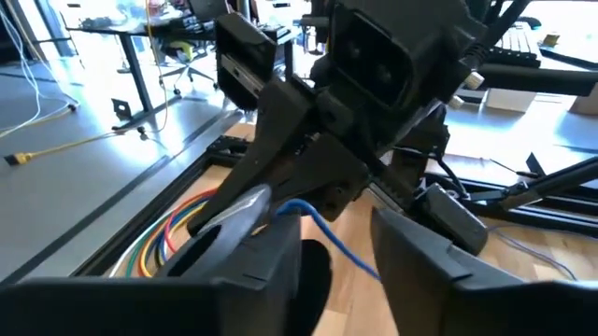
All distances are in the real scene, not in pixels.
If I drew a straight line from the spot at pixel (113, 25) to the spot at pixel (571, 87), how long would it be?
The spot at pixel (113, 25) and the spot at pixel (571, 87) are 250.1cm apart.

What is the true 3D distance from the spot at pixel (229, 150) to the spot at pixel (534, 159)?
The distance from the spot at pixel (229, 150) to the spot at pixel (534, 159) is 57.9cm.

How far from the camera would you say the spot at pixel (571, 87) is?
The distance between the lens and the spot at pixel (571, 87) is 68.9cm.

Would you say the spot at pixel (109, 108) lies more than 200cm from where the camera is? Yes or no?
yes

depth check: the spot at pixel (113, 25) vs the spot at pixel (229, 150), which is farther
Of the pair the spot at pixel (113, 25) and the spot at pixel (229, 150), the one farther out is the spot at pixel (113, 25).

